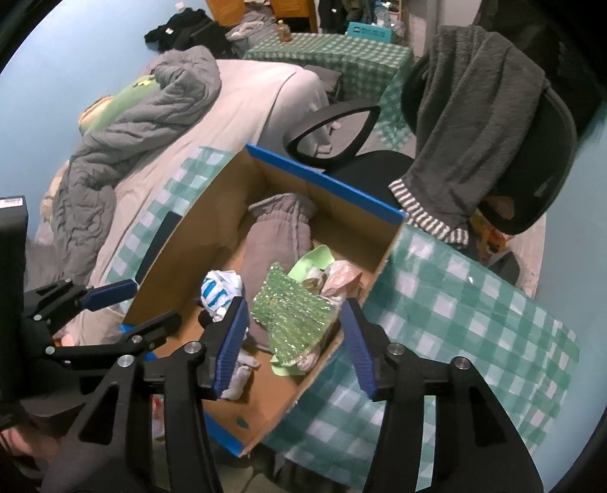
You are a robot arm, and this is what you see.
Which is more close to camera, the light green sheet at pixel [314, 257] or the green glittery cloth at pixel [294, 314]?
the green glittery cloth
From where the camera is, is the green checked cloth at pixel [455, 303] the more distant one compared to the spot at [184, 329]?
nope
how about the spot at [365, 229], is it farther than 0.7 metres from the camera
nope
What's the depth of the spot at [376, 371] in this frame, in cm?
about 7.5 centimetres
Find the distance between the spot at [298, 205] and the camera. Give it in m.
about 0.307 metres
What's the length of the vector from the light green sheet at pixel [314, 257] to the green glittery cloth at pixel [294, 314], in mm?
about 92 millimetres
